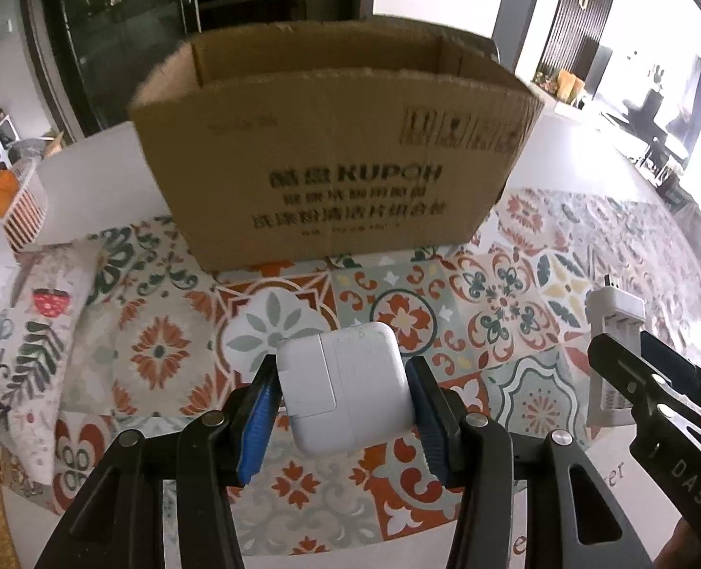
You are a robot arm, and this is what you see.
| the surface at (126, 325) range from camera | 8 in |
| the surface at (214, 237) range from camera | 7 in |
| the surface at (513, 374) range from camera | 8 in |
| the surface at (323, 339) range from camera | 4 in |
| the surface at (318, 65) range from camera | 8 in |
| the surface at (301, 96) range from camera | 5 in |
